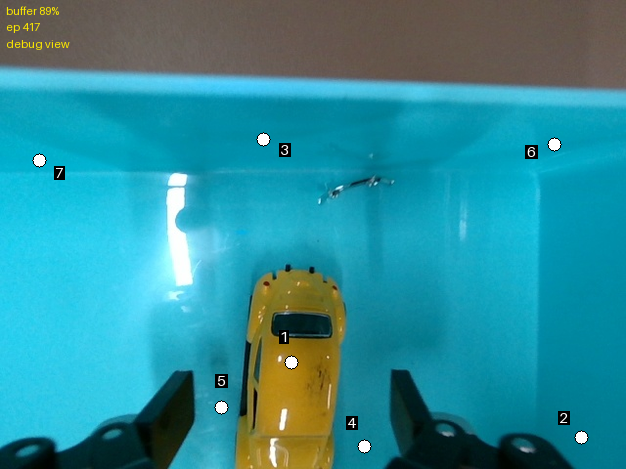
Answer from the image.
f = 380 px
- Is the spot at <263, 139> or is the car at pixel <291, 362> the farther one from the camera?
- the car at pixel <291, 362>
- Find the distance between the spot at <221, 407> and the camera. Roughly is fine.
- 19 cm
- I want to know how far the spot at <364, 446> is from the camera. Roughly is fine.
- 21 cm
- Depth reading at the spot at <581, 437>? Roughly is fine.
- 20 cm
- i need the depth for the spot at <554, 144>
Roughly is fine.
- 15 cm
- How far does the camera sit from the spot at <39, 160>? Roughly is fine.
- 15 cm
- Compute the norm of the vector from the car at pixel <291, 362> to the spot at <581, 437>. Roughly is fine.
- 17 cm
